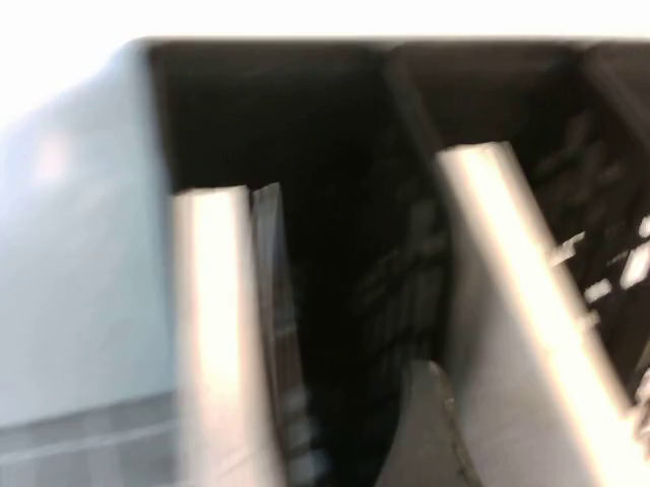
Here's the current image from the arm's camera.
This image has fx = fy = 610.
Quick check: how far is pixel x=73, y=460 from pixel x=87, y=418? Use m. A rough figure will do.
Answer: 0.03 m
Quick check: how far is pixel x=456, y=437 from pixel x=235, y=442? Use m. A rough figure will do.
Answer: 0.08 m
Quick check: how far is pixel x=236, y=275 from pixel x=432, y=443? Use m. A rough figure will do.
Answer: 0.10 m
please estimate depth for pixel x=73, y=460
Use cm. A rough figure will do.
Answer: 40 cm
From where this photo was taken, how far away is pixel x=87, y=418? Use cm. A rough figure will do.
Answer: 42 cm
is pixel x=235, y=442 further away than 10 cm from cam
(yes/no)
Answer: yes
